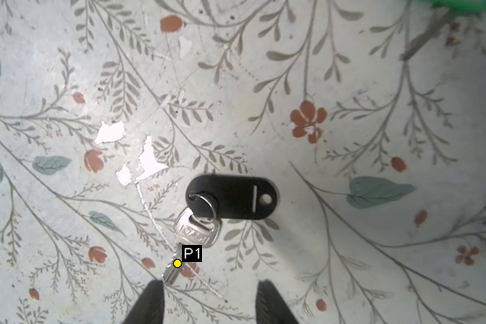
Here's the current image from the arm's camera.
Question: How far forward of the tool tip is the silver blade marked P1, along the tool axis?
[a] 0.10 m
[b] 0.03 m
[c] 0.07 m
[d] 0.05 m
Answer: d

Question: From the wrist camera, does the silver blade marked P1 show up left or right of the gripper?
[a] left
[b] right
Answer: a

